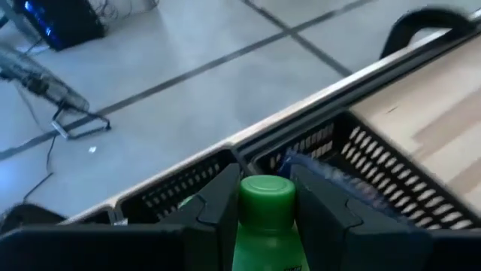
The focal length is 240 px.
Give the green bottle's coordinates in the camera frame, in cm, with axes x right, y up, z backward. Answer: (0.9, -3.9, -8.4)
